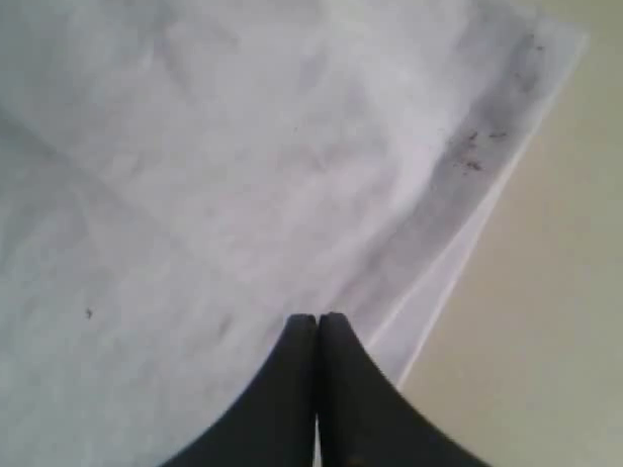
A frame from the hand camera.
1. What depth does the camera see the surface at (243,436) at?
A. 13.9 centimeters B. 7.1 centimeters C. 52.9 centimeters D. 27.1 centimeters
B
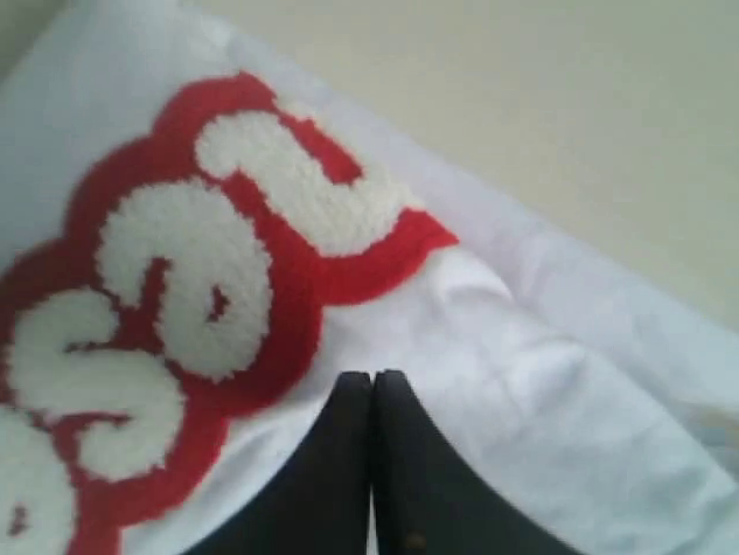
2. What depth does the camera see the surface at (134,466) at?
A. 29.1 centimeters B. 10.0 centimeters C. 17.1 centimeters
C
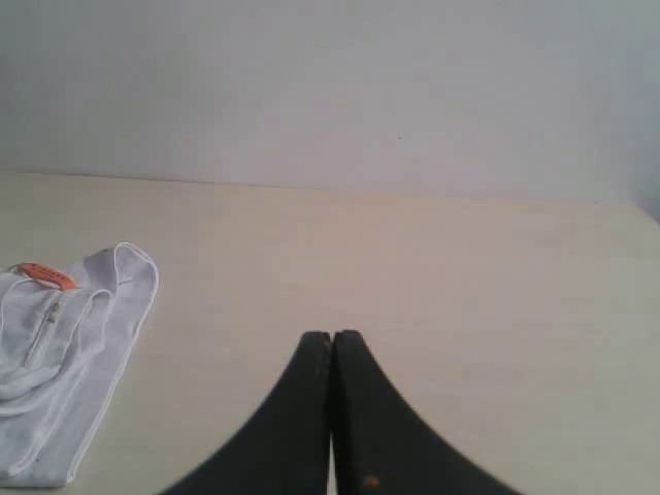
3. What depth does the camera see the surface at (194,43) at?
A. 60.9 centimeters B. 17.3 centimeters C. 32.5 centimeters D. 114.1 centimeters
A
